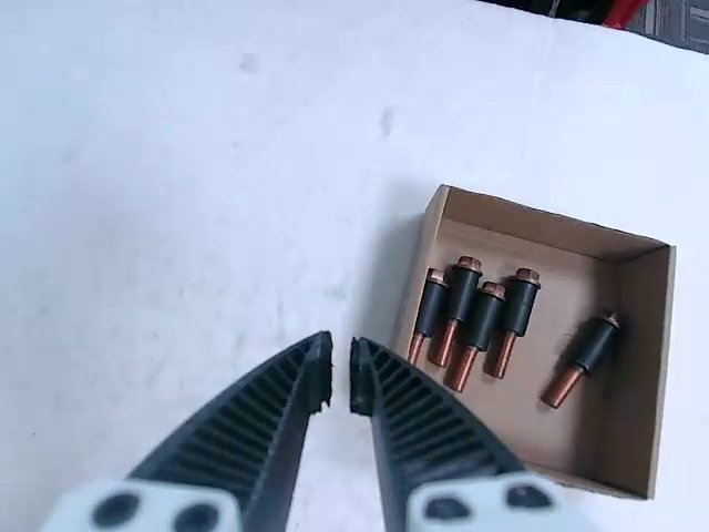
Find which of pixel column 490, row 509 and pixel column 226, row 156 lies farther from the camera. Farther: pixel column 226, row 156
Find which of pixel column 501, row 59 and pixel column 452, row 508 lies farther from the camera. Farther: pixel column 501, row 59
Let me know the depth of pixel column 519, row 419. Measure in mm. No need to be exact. Pixel column 519, row 419 sits about 312 millimetres away.
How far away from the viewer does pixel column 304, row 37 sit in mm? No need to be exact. Close to 357 millimetres.
